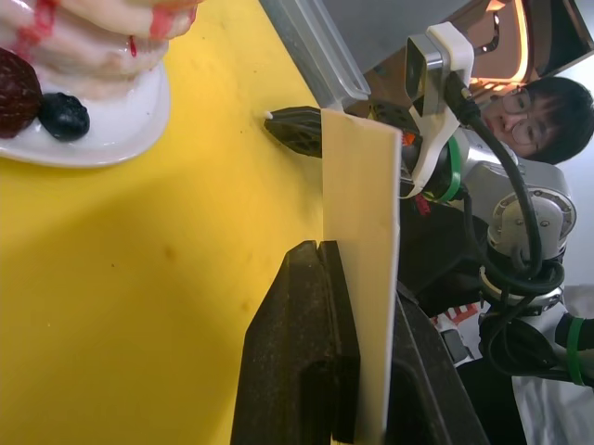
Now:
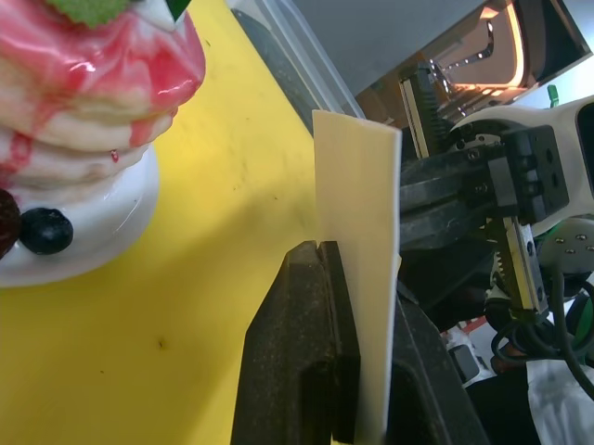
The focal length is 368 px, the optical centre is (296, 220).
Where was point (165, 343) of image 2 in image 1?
[172, 253]
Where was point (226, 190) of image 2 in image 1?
[233, 132]
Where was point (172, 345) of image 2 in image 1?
[179, 256]
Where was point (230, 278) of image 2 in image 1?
[235, 211]
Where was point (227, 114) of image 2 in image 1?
[236, 63]
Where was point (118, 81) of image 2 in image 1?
out of view
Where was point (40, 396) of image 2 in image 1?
[54, 274]
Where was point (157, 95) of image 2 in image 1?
out of view
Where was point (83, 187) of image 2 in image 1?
[99, 83]
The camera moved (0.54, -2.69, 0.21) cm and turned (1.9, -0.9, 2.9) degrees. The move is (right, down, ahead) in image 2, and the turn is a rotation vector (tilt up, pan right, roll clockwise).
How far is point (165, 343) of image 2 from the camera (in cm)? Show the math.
Same point in image 1: (172, 253)
Lens distortion: small
Corrected for the turn = (172, 253) rotated by (-1.9, 0.9, -2.9) degrees = (180, 271)
Shift in y = 271 - 343 = -72 px
Pixels from centre = 271 - 220 = 51 px
Depth = (focal length * move down - pixels from centre * move ahead) / shift = (368 * (-2.69) - 51 * 0.21) / (-72) = (-989.92 - 10.71) / (-72) = -1000.63 / (-72) = 13.9 cm
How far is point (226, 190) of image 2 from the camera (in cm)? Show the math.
Same point in image 1: (233, 132)
Lens distortion: small
Corrected for the turn = (233, 132) rotated by (-1.9, 0.9, -2.9) degrees = (235, 148)
Shift in y = 148 - 190 = -42 px
Pixels from centre = 148 - 220 = -72 px
Depth = (focal length * move down - pixels from centre * move ahead) / shift = (368 * (-2.69) - (-72) * 0.21) / (-42) = (-989.92 - (-15.12)) / (-42) = -974.8 / (-42) = 23.2 cm
